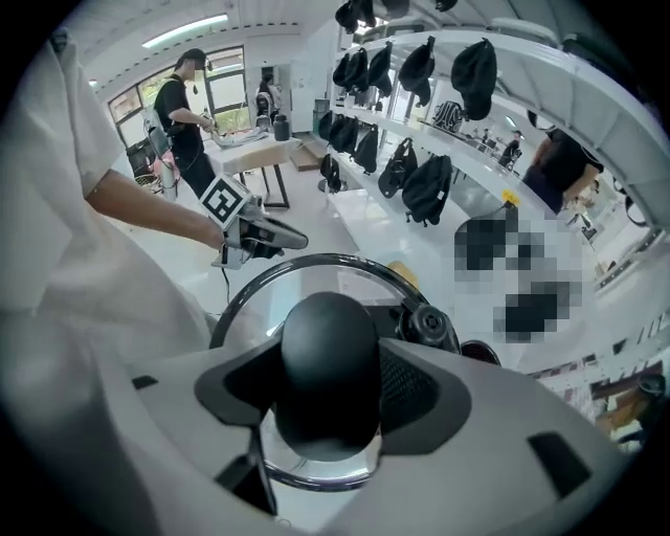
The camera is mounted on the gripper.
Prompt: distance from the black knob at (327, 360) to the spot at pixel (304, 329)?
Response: I'd say 24 mm.

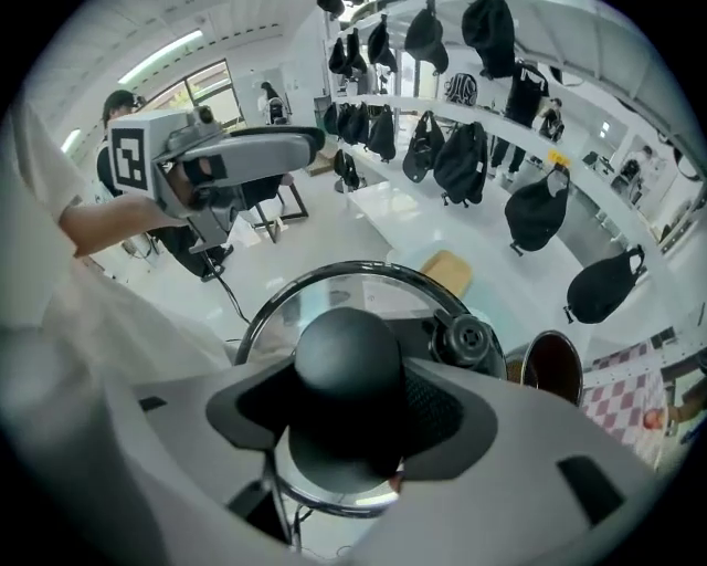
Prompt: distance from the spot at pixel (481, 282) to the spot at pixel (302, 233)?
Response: I'd say 1520 mm.

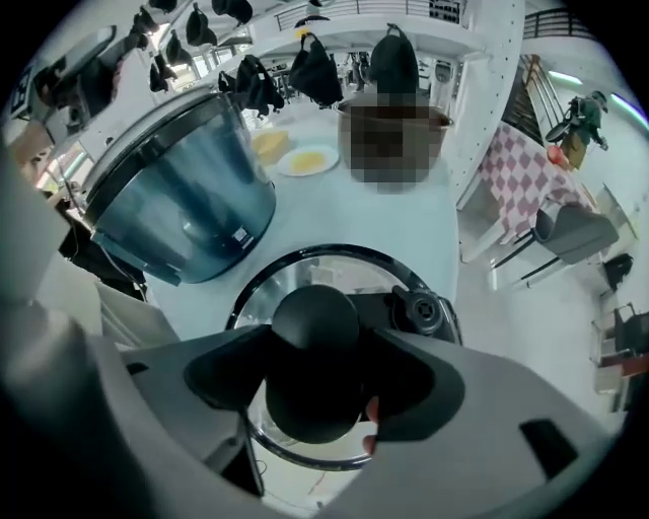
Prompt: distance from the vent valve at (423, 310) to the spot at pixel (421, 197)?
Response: I'd say 242 mm.

